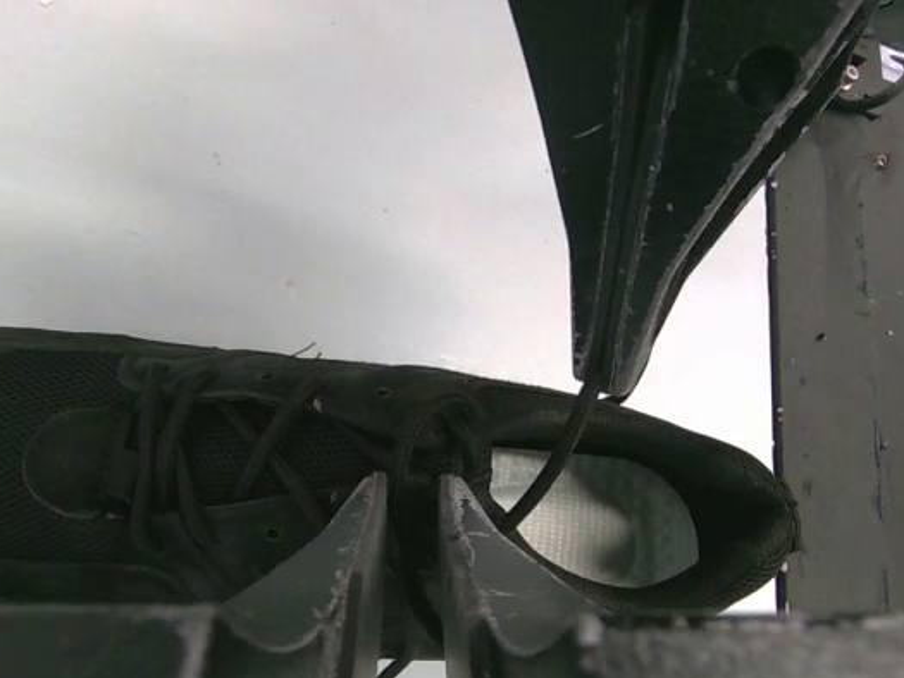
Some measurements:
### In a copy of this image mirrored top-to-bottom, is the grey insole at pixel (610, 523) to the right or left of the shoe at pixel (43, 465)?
right

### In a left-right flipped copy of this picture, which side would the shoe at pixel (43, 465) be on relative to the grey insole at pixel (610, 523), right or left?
right

